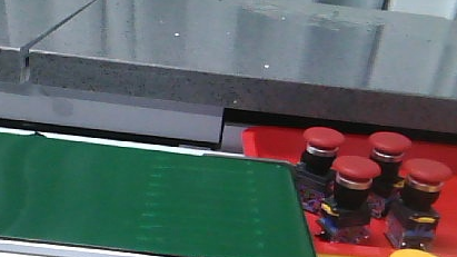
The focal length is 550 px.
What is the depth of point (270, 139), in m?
0.627
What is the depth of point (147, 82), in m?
0.598
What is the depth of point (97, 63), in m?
0.592
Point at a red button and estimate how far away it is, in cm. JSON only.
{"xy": [324, 138], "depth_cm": 49.6}
